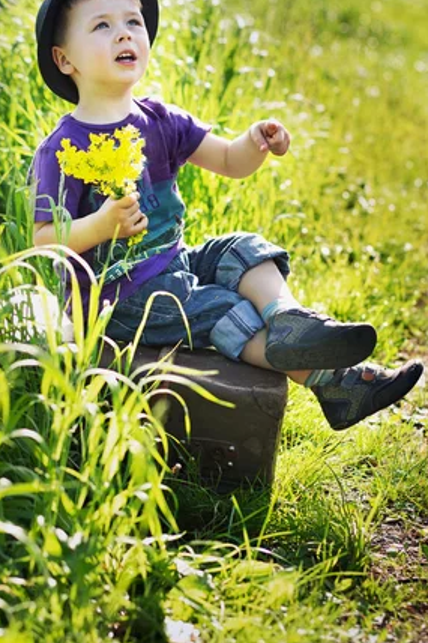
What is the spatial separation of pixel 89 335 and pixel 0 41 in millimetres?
2427

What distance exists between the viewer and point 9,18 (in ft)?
15.3

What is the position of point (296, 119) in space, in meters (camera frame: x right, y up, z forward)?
(0.40, 0.97, 4.99)

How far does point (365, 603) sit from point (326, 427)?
85 cm

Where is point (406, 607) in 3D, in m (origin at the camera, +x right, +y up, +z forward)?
(0.44, -0.66, 2.44)

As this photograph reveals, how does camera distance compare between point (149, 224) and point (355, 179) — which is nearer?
point (149, 224)

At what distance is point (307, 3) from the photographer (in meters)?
9.71

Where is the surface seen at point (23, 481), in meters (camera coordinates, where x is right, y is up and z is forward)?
(-0.42, -0.35, 2.33)

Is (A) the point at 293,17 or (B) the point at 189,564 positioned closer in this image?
(B) the point at 189,564

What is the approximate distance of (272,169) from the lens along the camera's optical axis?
4.30 meters

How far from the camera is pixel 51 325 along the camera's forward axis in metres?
2.27

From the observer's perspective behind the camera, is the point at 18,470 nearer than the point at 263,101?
Yes

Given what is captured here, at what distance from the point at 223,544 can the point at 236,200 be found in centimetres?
185

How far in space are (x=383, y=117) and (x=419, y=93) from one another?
1462 millimetres

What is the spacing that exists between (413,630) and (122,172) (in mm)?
1283

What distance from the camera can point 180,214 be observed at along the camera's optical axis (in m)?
3.13

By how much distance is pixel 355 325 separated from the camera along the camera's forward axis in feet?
8.94

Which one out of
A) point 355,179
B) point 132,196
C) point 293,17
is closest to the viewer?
point 132,196

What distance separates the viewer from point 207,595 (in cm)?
227

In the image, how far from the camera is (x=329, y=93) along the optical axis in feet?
20.5

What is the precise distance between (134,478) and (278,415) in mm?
642

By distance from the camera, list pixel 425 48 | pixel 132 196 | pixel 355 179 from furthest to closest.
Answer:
pixel 425 48 → pixel 355 179 → pixel 132 196

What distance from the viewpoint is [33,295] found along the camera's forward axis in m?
2.74
